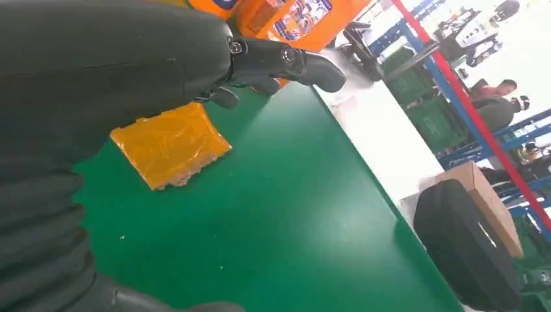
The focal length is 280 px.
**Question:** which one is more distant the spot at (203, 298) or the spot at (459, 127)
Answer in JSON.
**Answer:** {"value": "spot at (459, 127)"}

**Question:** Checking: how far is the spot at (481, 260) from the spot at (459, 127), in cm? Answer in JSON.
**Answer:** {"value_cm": 161.9}

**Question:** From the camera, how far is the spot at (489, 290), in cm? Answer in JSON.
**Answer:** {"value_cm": 55.9}

